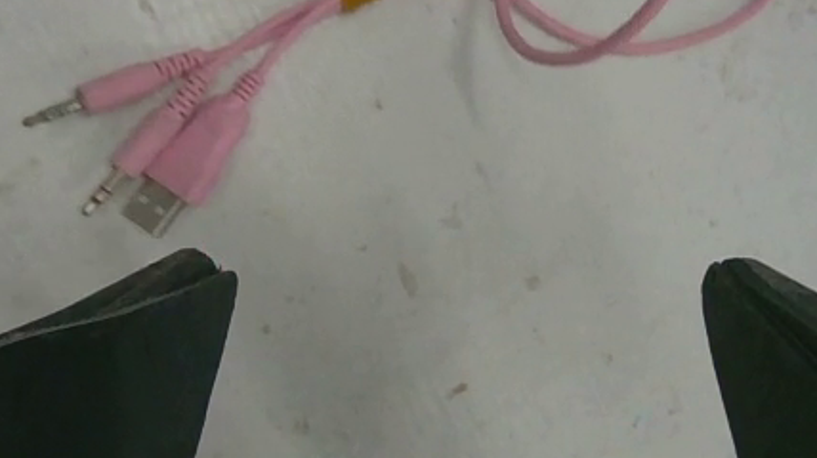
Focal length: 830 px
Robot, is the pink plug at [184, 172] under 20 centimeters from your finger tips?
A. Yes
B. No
A
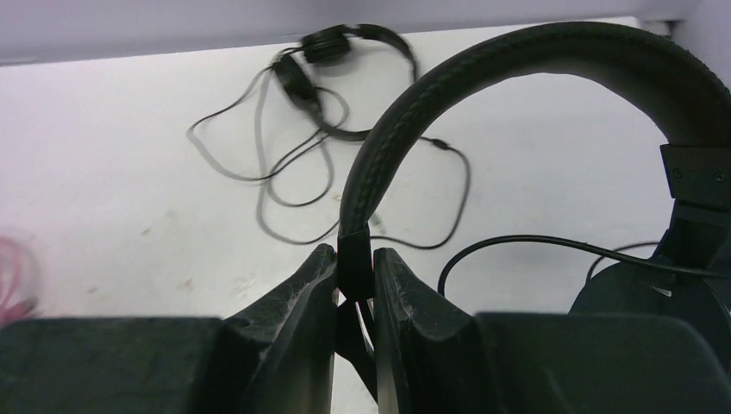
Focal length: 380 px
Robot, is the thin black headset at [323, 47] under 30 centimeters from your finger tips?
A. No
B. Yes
A
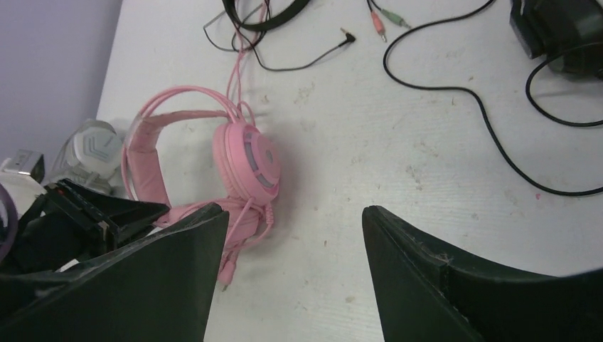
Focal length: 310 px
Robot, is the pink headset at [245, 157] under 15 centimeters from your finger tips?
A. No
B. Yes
A
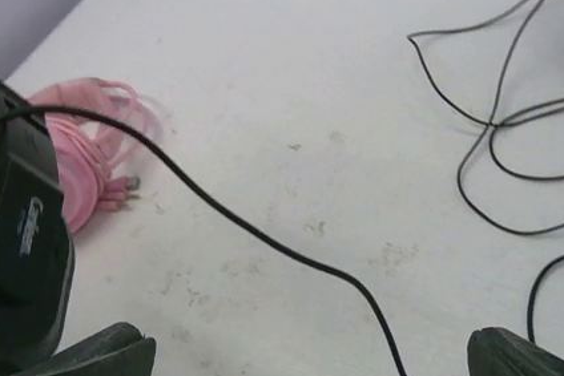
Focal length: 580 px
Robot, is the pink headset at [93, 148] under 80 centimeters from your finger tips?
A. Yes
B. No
A
